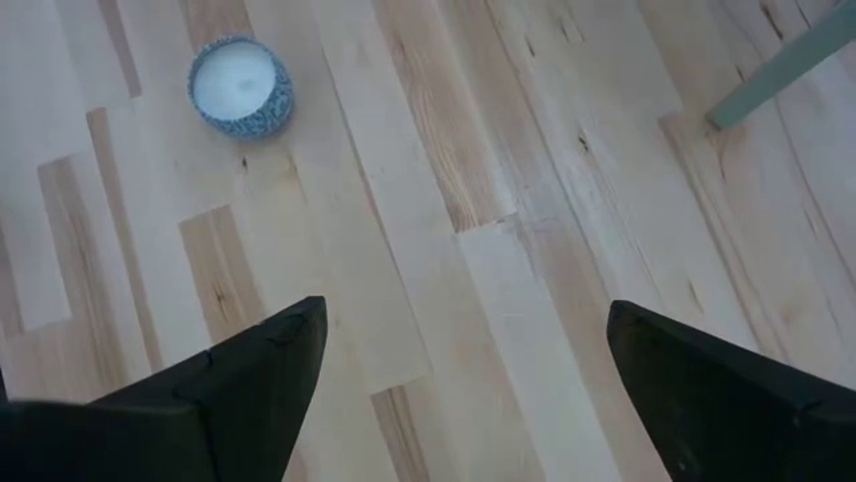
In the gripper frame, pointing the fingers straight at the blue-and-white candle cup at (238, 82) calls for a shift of 13.3 centimetres left and 5.4 centimetres up.
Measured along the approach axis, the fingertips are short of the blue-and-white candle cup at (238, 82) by 20.0 centimetres.
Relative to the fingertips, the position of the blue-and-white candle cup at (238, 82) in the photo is higher.
